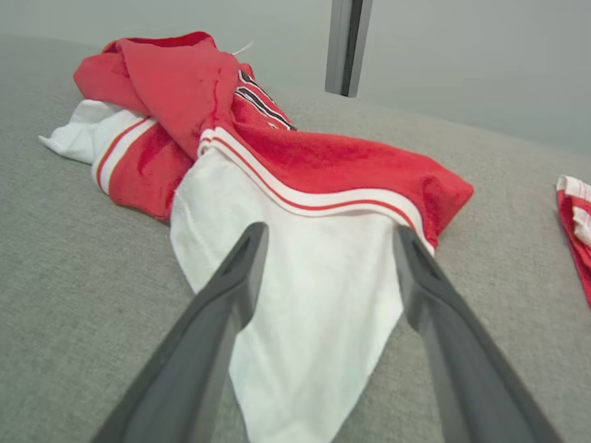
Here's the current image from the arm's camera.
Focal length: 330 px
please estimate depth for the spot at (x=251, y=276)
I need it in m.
About 0.089 metres.
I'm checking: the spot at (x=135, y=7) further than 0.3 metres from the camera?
Yes.
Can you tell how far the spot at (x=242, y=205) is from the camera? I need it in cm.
About 17.8 centimetres.
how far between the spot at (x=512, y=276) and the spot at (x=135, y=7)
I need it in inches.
About 34.2 inches.
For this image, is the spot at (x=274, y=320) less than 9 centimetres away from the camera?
No.
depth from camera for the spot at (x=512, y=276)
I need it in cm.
About 18.0 centimetres.
